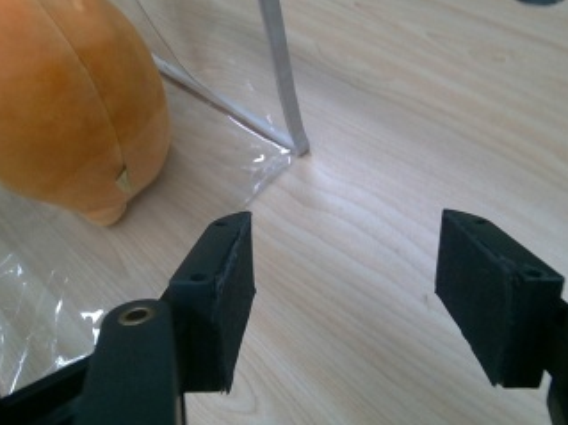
Compute the norm of the vector from the toy seen at x=50, y=96 to point x=141, y=349. Give it in mm. ~175 mm
When you look at this picture and think about how far things are from the camera, which would you say is nearer, point x=312, y=52 or the toy seen at x=50, y=96? The toy seen at x=50, y=96
For this image, is the camera closer to point x=447, y=68 or not, when compared with point x=123, y=319? Nope
What's the camera-distance offset of point x=499, y=24 beyond point x=538, y=248 in mm? ~90 mm
Tell me the distance from the viewpoint to point x=113, y=333. Give it in mm. ~65 mm
Is point x=141, y=349 at less than 100 mm from the camera? Yep
